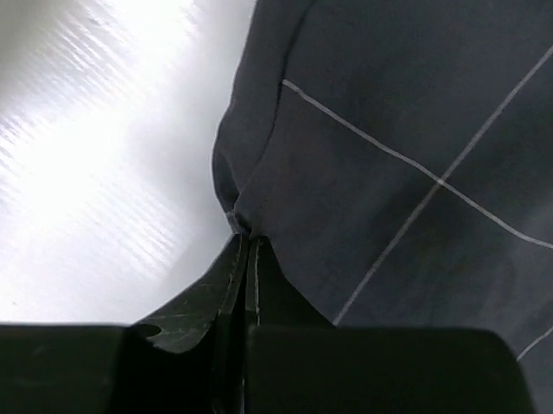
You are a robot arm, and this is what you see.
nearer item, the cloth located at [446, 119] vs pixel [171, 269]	the cloth located at [446, 119]
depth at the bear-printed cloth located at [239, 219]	bear-printed cloth not found
